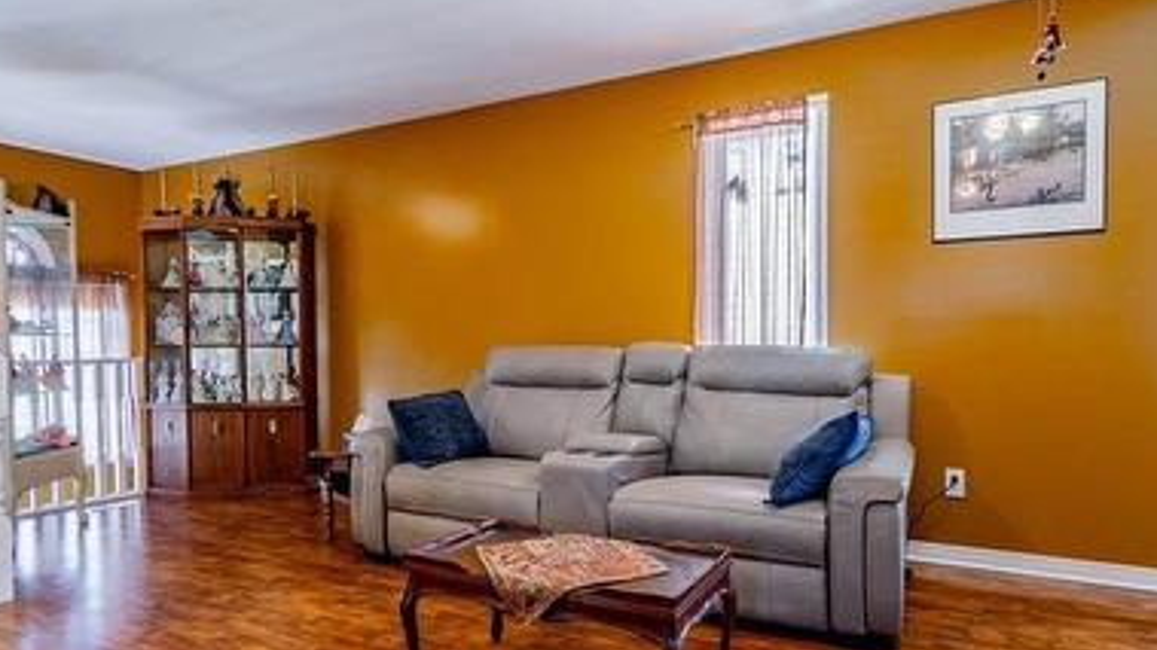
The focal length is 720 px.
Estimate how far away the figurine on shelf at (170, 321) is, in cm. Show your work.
Opposite edges: (169, 297), (169, 346)
Physical size ≈ 32.9 cm
Size in pixels = 346 - 297 = 49 px
Distance = focal length * physical size / size in pixels = 720 * 32.9 / 49 = 483.4 cm
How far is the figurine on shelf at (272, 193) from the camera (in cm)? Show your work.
Opposite edges: (273, 169), (271, 219)
Physical size ≈ 35.8 cm
Size in pixels = sqrt((273 - 271)^2 + (219 - 169)^2) = 50 px
Distance = focal length * physical size / size in pixels = 720 * 35.8 / 50 = 515.5 cm
